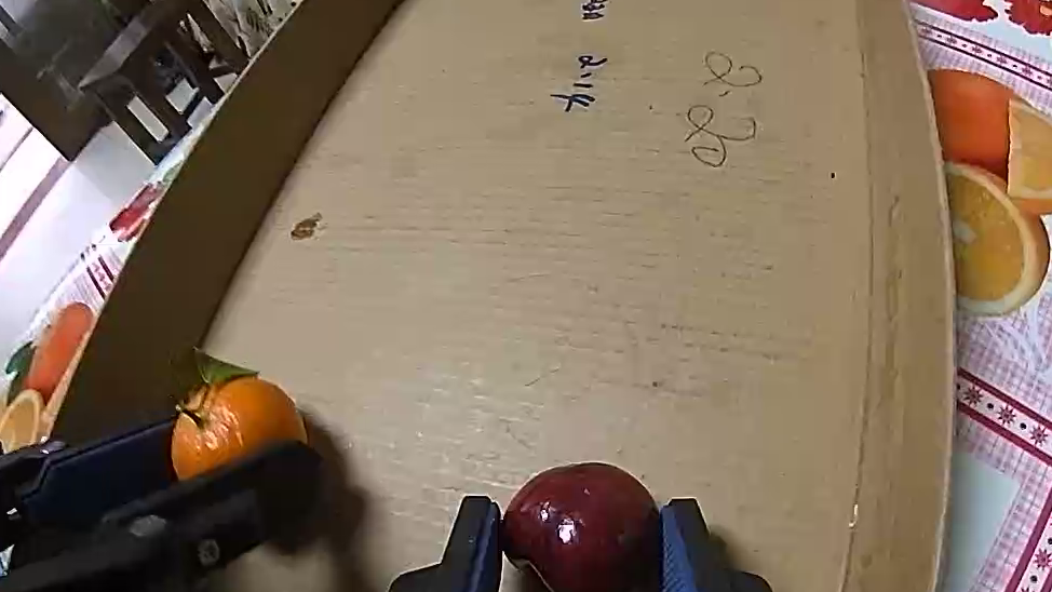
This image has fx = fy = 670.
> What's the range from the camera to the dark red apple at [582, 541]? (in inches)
4.4
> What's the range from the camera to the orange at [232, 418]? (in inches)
5.3
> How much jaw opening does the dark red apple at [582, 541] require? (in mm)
29
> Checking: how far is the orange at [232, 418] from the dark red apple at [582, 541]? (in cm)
8.3
